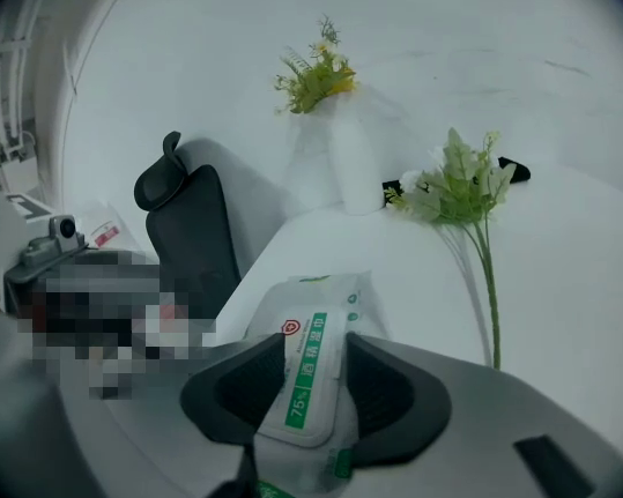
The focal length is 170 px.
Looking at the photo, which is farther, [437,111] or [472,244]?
[437,111]

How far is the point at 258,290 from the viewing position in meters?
0.265

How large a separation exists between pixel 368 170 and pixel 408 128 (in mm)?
176

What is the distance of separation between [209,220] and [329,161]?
1.135 ft

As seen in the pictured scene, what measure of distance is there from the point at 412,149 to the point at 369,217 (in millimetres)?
221

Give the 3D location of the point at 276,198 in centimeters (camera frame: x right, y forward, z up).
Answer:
(-10.3, 50.2, 15.1)

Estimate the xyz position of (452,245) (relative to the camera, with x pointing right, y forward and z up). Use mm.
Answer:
(180, 187, 5)

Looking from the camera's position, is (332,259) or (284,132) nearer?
(332,259)

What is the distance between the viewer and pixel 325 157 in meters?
0.415

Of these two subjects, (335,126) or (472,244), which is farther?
(335,126)

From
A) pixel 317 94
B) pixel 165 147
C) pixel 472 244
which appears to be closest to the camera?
pixel 472 244

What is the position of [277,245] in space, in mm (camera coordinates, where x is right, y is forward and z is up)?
(-75, 384, 8)

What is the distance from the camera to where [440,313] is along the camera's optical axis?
13.0 cm

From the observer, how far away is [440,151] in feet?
0.576

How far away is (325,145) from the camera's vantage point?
15.61 inches

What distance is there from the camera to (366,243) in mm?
265

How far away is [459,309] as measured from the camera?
0.407 ft

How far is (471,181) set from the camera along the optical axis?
0.532 feet

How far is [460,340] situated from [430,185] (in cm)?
20.2

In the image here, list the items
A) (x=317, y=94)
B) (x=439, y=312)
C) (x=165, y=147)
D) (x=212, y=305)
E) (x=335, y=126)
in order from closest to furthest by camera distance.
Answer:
1. (x=439, y=312)
2. (x=317, y=94)
3. (x=335, y=126)
4. (x=165, y=147)
5. (x=212, y=305)

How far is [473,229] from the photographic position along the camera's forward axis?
0.620 ft

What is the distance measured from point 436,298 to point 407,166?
0.365 m

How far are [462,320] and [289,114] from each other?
1.651 ft
